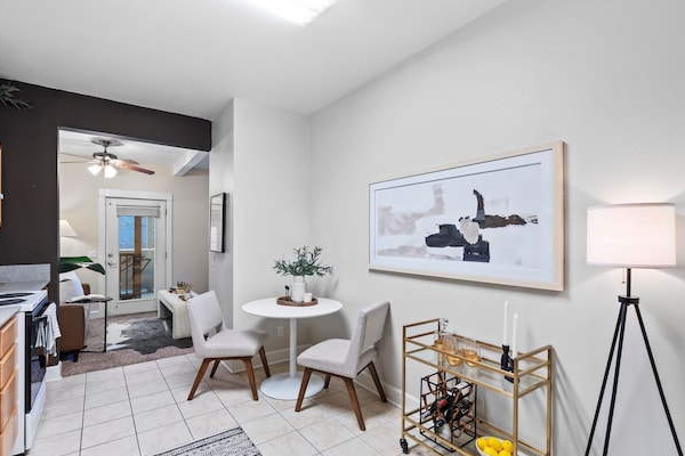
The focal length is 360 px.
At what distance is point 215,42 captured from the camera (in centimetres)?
242

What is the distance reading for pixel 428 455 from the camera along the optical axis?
2110 millimetres

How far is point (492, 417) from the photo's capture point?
2.10 m

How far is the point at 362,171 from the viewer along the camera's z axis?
3.09 m

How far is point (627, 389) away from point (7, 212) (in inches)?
171

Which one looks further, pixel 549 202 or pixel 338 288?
pixel 338 288

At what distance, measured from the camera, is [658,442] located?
1.48 metres

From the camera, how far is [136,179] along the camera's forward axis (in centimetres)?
600

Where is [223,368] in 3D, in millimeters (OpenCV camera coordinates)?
(-1154, 1360, 3455)

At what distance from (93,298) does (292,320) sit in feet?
9.58

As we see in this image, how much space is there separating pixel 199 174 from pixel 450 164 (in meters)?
5.44

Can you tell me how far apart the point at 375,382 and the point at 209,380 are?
1.50m

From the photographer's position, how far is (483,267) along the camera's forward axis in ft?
6.90

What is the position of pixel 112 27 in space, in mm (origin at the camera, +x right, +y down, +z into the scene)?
(-1451, -1263, 2225)

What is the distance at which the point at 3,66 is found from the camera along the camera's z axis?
268 centimetres

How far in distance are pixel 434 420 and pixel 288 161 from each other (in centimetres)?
266

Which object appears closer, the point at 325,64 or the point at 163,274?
the point at 325,64

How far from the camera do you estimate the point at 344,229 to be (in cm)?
331

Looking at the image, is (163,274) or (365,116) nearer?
(365,116)

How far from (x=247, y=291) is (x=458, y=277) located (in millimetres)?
2047

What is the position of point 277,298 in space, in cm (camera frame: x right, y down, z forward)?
(-61, 66, 339)

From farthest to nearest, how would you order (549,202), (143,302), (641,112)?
(143,302) → (549,202) → (641,112)

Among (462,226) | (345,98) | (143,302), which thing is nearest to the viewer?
(462,226)
